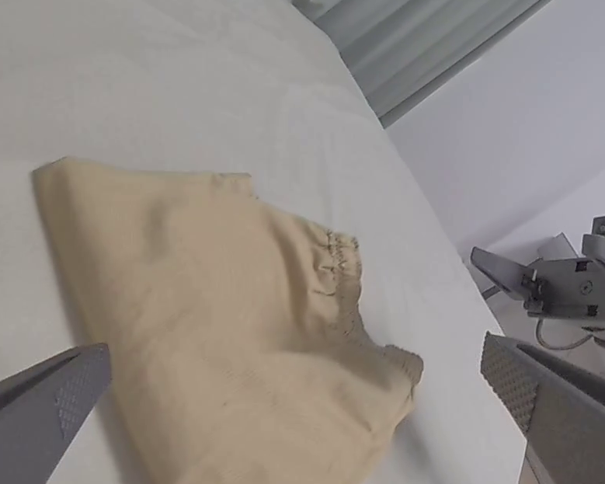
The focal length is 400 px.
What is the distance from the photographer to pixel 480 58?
6.445 feet

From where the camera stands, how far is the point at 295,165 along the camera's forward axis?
1.721ft

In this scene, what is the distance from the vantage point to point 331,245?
365 millimetres

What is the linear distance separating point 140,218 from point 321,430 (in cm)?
17.0

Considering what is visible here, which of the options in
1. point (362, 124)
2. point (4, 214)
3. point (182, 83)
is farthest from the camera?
point (362, 124)

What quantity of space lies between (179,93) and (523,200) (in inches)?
87.55

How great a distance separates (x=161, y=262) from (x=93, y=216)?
4.6 cm

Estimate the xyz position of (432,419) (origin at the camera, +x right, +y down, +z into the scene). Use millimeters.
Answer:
(154, 217, 468)

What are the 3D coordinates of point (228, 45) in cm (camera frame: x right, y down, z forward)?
(-11.5, -30.1, 56.7)

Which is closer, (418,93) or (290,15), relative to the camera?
(290,15)

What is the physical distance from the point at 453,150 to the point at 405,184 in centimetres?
126.5

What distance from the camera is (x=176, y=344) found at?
0.663ft

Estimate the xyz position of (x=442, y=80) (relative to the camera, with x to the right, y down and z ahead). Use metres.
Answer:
(0.794, -0.873, 2.056)

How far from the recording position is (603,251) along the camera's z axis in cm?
20.3

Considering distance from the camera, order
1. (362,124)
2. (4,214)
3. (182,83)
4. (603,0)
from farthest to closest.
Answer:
(603,0) → (362,124) → (182,83) → (4,214)

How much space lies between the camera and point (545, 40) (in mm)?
1819

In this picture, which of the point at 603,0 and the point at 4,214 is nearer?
the point at 4,214

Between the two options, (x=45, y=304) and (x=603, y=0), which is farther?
(x=603, y=0)

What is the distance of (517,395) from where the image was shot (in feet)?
0.298

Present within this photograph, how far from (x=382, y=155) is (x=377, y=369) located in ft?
2.622

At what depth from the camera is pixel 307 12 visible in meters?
1.358

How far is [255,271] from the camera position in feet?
0.967

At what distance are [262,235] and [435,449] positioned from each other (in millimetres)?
321
